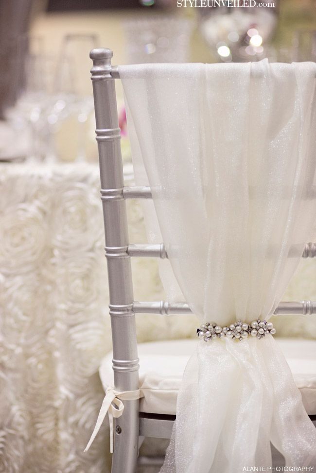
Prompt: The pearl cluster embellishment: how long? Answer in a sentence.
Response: I make the pearl cluster embellishment about 0.12m.

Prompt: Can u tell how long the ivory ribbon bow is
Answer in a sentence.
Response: It comes to about 0.11m.

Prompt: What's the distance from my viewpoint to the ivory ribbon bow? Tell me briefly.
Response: Roughly 1.31m.

